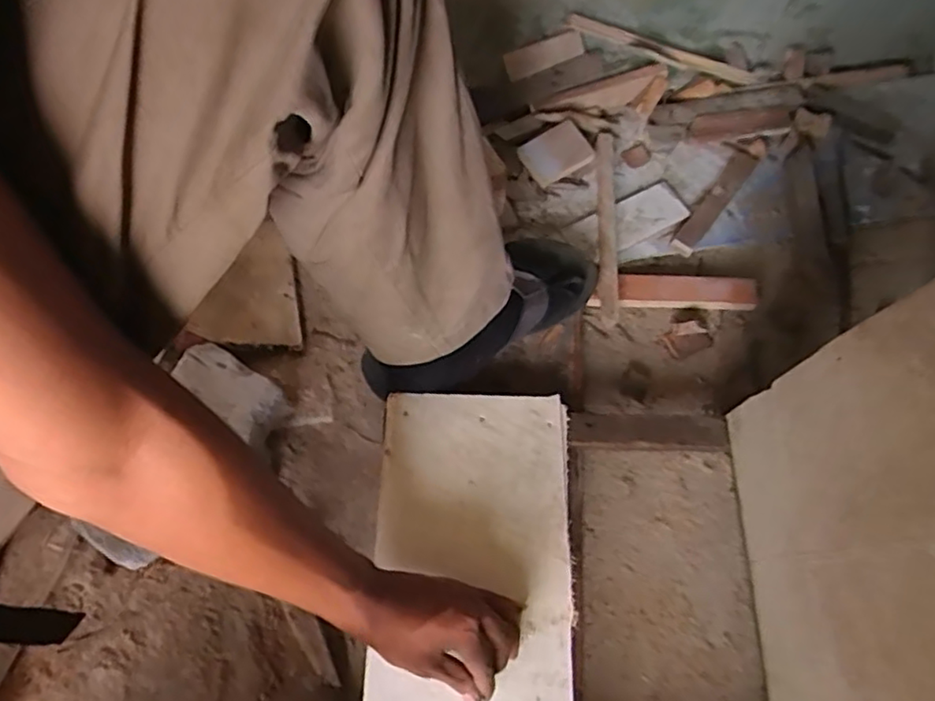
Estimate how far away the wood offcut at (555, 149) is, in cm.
76.8
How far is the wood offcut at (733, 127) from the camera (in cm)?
83.6
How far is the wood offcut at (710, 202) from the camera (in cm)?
77.5
